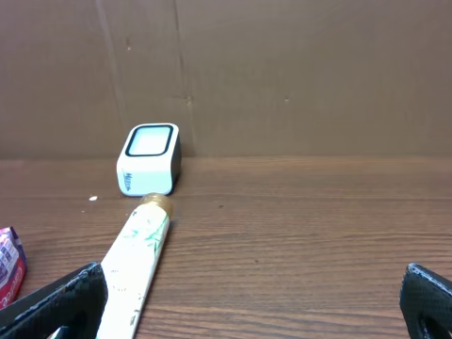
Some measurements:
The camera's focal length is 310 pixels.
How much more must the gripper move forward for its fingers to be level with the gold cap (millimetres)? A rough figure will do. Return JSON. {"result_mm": 298}
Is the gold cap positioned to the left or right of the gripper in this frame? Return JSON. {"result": "left"}
